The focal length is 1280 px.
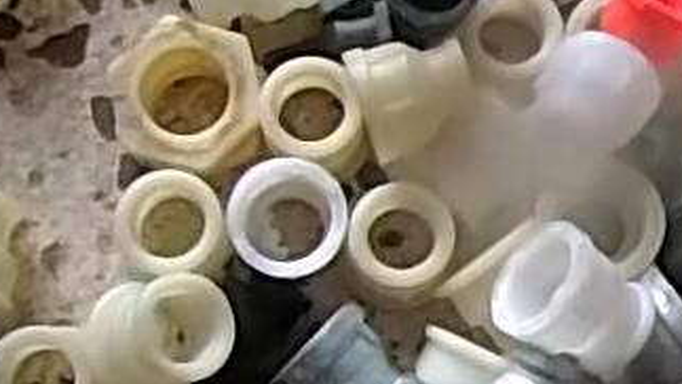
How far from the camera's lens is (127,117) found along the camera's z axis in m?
0.453

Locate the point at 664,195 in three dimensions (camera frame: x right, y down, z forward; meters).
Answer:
(0.113, 0.001, 0.446)

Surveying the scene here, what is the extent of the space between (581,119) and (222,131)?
125 millimetres

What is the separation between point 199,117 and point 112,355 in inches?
3.95

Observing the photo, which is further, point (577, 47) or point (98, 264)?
point (98, 264)

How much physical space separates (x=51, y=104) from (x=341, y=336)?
14.7 cm

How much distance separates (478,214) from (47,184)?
159 millimetres

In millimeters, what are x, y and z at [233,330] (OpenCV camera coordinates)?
(-36, 46, 432)

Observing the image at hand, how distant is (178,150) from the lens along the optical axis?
45.0cm

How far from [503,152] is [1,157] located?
0.187 metres

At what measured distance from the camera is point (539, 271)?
418 millimetres

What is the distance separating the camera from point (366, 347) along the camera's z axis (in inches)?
16.96

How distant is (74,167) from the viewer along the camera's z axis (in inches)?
18.99

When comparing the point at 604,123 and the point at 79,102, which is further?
the point at 79,102

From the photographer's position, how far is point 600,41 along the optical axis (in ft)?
1.397

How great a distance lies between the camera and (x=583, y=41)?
427 mm

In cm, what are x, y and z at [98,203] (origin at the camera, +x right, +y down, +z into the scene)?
(-8.9, 0.4, 47.8)

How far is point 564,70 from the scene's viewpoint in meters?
0.420

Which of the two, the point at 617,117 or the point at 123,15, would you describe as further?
the point at 123,15

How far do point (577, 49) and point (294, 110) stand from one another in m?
0.111

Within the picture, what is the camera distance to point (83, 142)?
484mm
